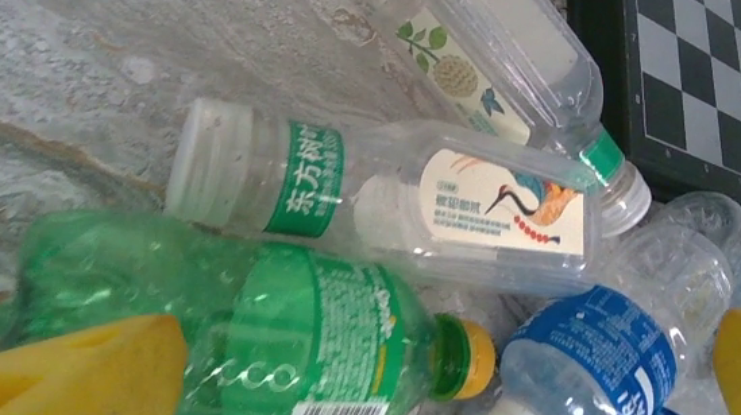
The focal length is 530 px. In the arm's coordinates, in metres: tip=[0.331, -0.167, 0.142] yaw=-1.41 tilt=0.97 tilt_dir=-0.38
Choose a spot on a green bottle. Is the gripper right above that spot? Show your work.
Green bottle: pixel (298, 360)
Going straight down, the gripper lands at: (302, 338)
Gap right in the picture ≈ -0.001 m
Gap up in the picture ≈ -0.006 m
Picture right, in the arm's axes = (cos(yaw), sin(yaw)) = (cos(-1.41), sin(-1.41)) = (0.160, -0.987)
Picture up, in the arm's axes = (-sin(yaw), cos(yaw)) = (0.987, 0.160)
Move = gap right × picture right + gap up × picture up = -0.001 × (0.160, -0.987) + (-0.006) × (0.987, 0.160) = (-0.006, 0.000) m
Goal = tip + move = (0.331, -0.167) + (-0.006, 0.000) = (0.325, -0.167) m
Distance to move = √((-0.006)² + 0.000²) = 0.006 m
Lined up (within 0.02 m)? 0.006 < 0.02, so yes
